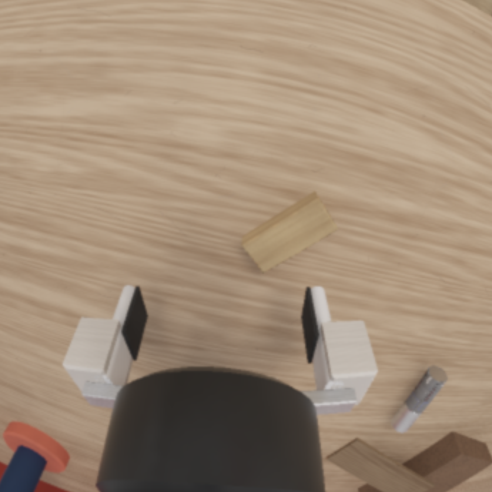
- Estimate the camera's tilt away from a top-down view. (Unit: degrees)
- About 27°
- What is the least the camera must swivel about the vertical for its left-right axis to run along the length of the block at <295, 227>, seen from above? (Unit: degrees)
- About 35°
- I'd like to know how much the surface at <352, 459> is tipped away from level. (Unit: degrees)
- About 17°
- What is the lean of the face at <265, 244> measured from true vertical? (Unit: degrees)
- About 90°
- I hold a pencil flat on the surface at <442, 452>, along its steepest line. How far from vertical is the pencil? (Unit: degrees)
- About 0°
